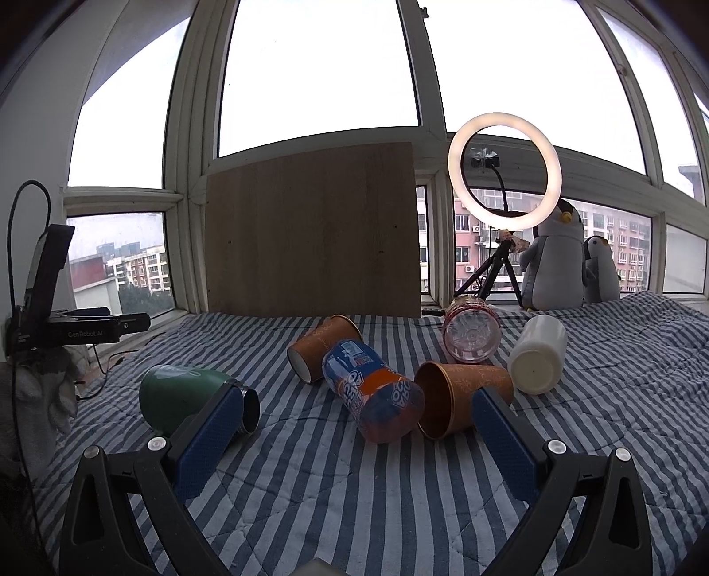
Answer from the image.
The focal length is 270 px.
Q1. Is the separation between point (292, 395) and the camera under 20 inches? Write 1 for yes and 0 for no.
A1. 1

Q2. Judging by depth only, is point (310, 96) nearer to the viewer than point (216, 387)? Write 1 for yes and 0 for no.
A2. 0

Q3. What's the 3D distance point (535, 169) to point (333, 476)?
A3. Going straight from point (535, 169) to point (333, 476) covers 29 inches.

